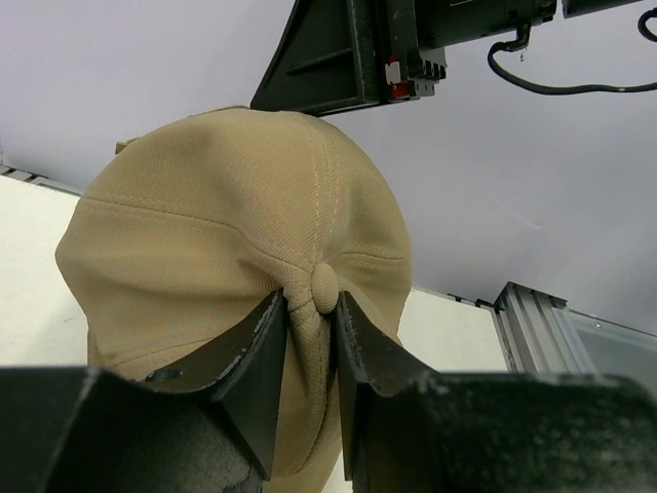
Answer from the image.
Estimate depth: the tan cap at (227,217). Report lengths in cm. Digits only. 16.1
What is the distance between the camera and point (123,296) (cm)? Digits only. 17.4
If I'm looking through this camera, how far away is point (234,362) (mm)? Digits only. 82
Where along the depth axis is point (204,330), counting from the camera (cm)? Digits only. 15.8
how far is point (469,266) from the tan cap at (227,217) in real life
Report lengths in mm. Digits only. 489
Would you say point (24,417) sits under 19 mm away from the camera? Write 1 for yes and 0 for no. 0
